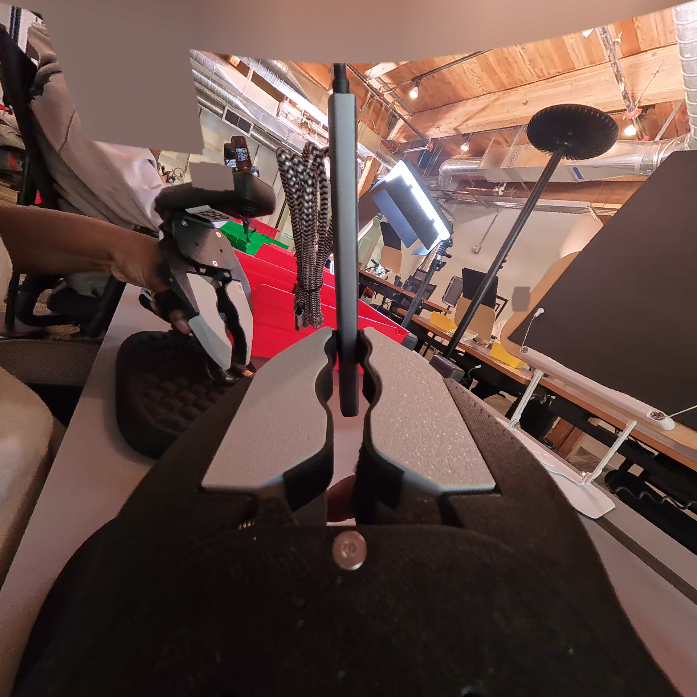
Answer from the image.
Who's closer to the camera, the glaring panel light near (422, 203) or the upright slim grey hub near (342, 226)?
upright slim grey hub
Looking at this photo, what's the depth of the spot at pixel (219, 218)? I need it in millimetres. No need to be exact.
292
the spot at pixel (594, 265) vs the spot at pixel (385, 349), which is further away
spot at pixel (594, 265)
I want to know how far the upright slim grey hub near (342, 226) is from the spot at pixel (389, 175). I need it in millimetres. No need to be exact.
909
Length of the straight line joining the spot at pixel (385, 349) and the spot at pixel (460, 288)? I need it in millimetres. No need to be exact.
3375
